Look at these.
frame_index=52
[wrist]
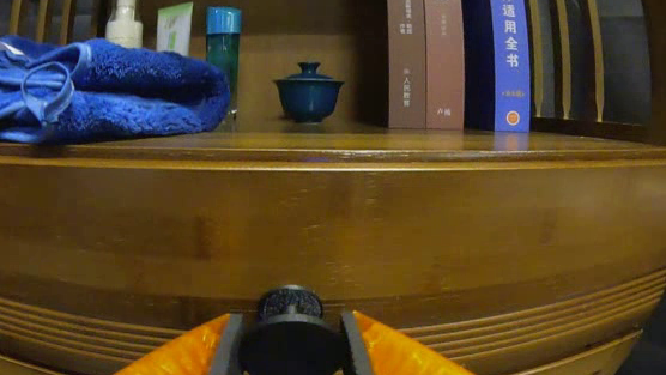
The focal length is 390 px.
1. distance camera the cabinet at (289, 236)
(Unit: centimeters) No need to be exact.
16cm
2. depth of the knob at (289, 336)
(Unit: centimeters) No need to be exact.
12cm
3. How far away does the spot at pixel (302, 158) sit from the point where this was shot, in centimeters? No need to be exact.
16cm
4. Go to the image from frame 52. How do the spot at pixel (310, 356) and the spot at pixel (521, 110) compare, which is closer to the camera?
the spot at pixel (310, 356)
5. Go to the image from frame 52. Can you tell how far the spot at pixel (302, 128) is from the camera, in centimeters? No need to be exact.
32cm
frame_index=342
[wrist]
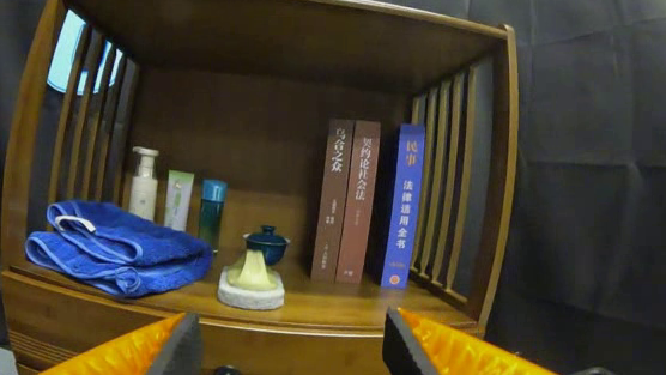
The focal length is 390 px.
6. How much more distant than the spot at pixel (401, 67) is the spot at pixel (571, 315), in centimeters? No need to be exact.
19cm
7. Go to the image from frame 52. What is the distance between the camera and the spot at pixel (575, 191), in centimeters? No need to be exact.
17cm
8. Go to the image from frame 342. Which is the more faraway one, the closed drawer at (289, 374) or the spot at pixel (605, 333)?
the spot at pixel (605, 333)
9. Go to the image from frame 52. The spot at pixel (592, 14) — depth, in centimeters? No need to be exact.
26cm
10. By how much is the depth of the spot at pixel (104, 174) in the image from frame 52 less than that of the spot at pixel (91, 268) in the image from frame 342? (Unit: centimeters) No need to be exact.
21cm
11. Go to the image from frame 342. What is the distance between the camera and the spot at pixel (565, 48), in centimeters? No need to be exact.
89cm
